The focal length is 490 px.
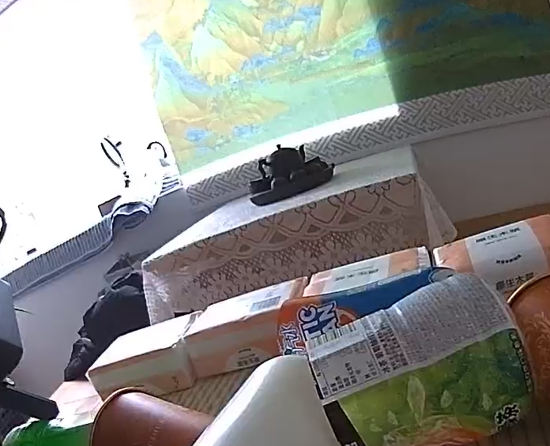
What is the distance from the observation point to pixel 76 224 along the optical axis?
2.131 m

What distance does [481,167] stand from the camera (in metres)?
1.620

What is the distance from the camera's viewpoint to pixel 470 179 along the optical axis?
1.637m

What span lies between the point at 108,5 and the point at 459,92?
1.645 metres

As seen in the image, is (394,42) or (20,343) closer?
(20,343)

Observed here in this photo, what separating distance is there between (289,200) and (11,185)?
6.704 ft

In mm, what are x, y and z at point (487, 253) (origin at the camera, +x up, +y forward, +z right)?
(-20, 348, 161)

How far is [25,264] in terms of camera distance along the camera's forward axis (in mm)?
2197

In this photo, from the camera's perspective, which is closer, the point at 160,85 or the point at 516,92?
the point at 516,92

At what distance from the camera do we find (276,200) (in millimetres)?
1299

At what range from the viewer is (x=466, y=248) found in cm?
37.0

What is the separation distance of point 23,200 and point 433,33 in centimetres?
231.4

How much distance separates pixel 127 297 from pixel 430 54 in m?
1.256

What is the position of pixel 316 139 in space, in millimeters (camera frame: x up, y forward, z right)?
(301, 1733, 137)

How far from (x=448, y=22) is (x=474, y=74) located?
0.685 feet

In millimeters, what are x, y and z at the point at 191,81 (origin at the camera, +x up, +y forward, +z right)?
(541, 1787, -330)

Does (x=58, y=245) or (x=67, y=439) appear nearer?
(x=67, y=439)

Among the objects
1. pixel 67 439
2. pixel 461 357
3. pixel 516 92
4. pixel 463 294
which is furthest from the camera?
pixel 516 92

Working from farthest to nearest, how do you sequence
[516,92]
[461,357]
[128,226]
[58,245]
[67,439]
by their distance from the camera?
[58,245], [128,226], [516,92], [67,439], [461,357]

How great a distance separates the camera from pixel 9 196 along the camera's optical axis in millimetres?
2560

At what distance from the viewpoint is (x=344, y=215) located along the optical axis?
3.484ft

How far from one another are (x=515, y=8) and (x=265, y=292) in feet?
4.985

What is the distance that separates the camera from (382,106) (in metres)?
1.652
